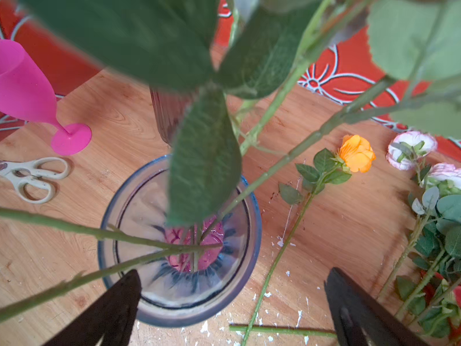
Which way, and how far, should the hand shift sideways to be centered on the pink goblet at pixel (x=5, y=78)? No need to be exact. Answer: left: 11 inches
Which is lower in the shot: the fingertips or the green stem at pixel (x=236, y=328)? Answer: the green stem at pixel (x=236, y=328)
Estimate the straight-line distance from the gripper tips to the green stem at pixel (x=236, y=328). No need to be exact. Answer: approximately 10 inches
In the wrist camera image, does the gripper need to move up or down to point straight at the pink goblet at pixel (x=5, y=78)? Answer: up
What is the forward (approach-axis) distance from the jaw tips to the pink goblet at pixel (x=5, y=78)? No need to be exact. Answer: approximately 8 inches
